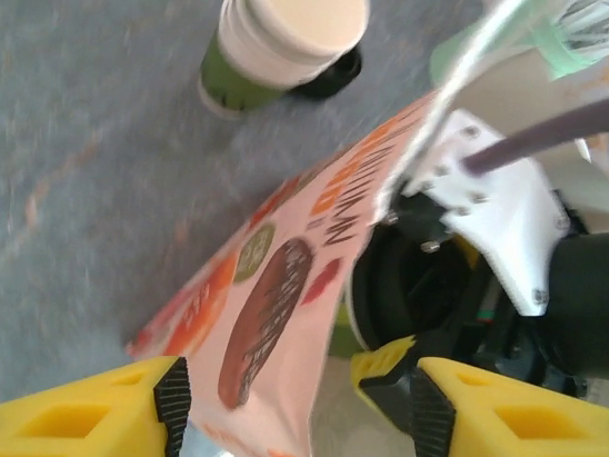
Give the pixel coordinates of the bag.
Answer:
(277, 291)

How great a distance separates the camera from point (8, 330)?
30.5 centimetres

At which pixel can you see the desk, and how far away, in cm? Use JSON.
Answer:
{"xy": [43, 113], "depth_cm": 33.3}

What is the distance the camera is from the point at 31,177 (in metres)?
0.324

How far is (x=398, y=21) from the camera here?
54.3 cm

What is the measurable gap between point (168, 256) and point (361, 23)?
23.6 centimetres

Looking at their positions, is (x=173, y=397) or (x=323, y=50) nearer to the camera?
(x=173, y=397)

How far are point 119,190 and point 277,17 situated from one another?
19.0cm

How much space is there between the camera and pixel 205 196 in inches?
15.35

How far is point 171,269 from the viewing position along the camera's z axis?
36.7 cm

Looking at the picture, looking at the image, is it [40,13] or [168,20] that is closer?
[40,13]

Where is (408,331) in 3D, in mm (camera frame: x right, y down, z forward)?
(48, 48, 206)

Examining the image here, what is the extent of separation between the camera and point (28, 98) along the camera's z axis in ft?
1.079

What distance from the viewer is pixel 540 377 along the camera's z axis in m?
0.172

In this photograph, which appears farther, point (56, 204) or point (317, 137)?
point (317, 137)

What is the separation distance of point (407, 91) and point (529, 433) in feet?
1.667

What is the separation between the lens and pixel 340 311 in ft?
0.742

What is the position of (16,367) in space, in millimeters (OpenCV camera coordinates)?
(-204, 98, 305)

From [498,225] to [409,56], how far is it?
0.446 m
